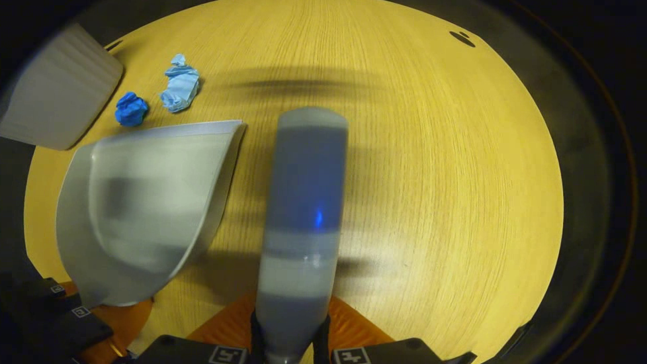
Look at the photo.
Question: Distance of the spot at (299, 261) from camera < 17 centimetres?
(1) No
(2) Yes
Answer: (2) Yes

Question: Does the spot at (425, 214) or the spot at (206, 66) sit farther from the camera?
(1) the spot at (425, 214)
(2) the spot at (206, 66)
Answer: (2) the spot at (206, 66)

Question: Give an estimate of the distance between the spot at (299, 261) and the spot at (294, 306).
(1) 0.6 centimetres
(2) 1.3 centimetres
(3) 5.1 centimetres
(4) 2.5 centimetres
Answer: (4) 2.5 centimetres

Question: The spot at (226, 300) farther than the spot at (294, 306) by?
(1) 6.5 centimetres
(2) 2.9 centimetres
(3) 1.3 centimetres
(4) 0.6 centimetres
Answer: (1) 6.5 centimetres

Question: Of the spot at (252, 322) and the spot at (219, 341), which one is farther from the camera?
(1) the spot at (219, 341)
(2) the spot at (252, 322)
Answer: (2) the spot at (252, 322)

Question: Measure the straight-line distance from the spot at (252, 322) to the spot at (219, 341).
(1) 3.6 centimetres
(2) 2.4 centimetres
Answer: (2) 2.4 centimetres

